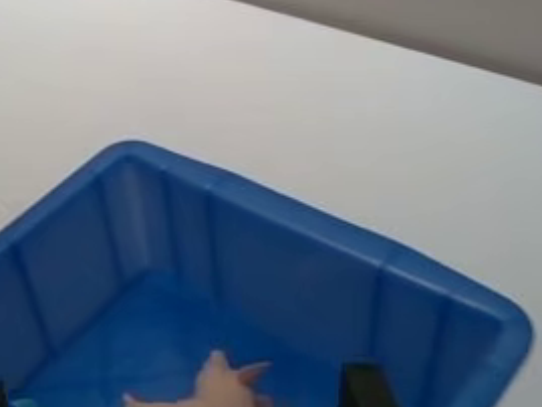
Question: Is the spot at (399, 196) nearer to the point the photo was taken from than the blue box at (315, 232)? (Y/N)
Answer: N

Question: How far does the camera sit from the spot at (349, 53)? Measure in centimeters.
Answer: Looks like 50.5 cm.

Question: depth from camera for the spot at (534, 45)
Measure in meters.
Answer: About 0.474 m from the camera.

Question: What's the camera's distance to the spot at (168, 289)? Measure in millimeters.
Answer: Maybe 358 mm.

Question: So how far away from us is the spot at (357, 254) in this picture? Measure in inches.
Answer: Its depth is about 11.1 in.

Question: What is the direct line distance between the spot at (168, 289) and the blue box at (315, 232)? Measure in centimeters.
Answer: Straight line: 9.7 cm.

